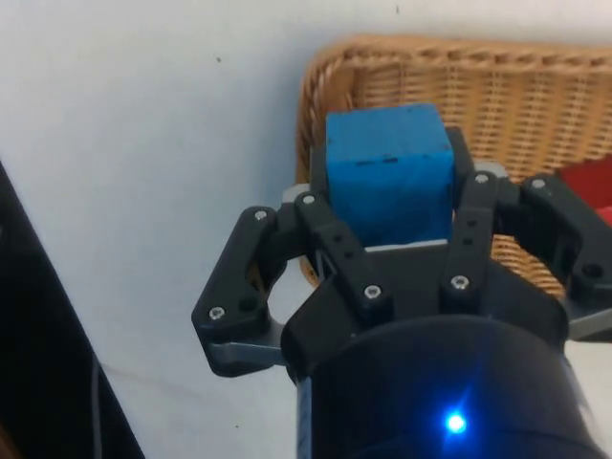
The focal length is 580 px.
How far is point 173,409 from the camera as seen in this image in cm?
61.4

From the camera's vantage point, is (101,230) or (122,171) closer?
(122,171)

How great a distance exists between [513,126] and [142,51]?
9.42 inches

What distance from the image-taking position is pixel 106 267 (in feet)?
1.612

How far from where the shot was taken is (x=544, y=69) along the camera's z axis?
294mm

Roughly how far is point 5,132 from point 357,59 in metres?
0.270

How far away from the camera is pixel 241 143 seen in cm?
40.8

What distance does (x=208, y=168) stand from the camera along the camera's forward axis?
0.423 metres

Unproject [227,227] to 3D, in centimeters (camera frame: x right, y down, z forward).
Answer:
(-6.4, -1.0, 45.5)

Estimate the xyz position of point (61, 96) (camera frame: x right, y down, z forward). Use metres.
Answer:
(-0.166, -0.097, 0.396)

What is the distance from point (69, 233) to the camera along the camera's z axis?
1.549 ft

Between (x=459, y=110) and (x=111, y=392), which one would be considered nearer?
(x=459, y=110)

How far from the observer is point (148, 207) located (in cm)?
44.9

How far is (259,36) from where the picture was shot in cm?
35.9

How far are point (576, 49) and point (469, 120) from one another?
85mm

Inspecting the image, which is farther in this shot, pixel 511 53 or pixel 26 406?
pixel 26 406

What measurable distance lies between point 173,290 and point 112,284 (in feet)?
0.173

